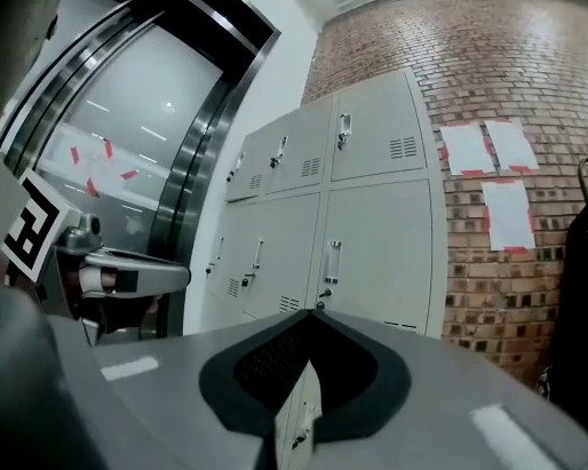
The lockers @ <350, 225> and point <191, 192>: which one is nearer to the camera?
The lockers @ <350, 225>

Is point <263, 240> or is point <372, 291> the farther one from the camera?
Point <263, 240>

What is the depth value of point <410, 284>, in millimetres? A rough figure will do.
300 millimetres

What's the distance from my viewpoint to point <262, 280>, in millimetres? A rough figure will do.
575 millimetres

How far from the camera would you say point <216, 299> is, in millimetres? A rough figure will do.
734 millimetres

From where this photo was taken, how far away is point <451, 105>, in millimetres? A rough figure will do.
580 millimetres

